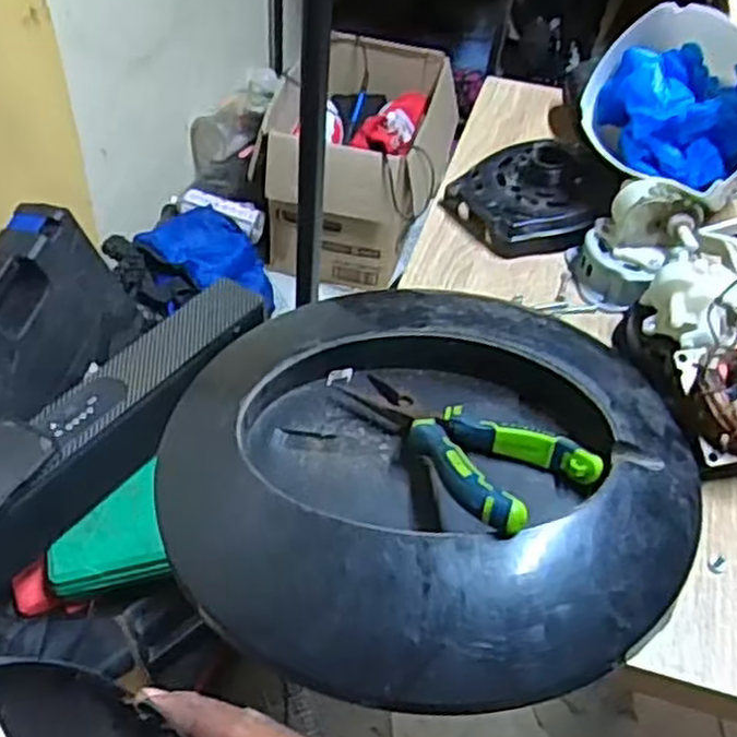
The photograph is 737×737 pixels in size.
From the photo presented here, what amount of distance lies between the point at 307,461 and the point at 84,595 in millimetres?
600

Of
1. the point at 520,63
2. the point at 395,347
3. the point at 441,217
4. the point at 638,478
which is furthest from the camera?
the point at 520,63

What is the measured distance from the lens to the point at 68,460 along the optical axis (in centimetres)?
87.5

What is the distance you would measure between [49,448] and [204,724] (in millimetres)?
623

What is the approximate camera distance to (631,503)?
42.7 cm

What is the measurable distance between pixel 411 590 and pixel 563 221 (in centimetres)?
34.3

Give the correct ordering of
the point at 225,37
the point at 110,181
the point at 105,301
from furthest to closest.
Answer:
the point at 225,37, the point at 110,181, the point at 105,301

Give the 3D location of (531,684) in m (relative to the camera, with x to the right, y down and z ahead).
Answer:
(0.078, 0.151, 0.386)

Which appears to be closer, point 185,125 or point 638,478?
point 638,478

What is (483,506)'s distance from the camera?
1.331 feet

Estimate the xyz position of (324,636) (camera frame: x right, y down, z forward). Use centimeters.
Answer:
(-2.1, 13.2, 39.8)

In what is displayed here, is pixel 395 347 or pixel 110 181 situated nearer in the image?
pixel 395 347

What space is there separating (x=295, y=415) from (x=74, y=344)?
787 mm

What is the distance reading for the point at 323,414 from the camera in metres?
0.51

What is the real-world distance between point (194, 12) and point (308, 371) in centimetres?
125.8

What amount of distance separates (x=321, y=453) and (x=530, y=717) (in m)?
0.71

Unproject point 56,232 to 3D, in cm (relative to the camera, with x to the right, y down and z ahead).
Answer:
(-42.7, -18.6, 112.0)

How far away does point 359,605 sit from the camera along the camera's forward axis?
0.40 metres

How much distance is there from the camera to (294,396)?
0.52 meters

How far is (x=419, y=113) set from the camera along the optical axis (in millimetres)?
1728

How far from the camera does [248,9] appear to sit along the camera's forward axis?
1.74 m

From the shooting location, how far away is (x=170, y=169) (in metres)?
1.75

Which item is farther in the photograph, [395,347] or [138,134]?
[138,134]
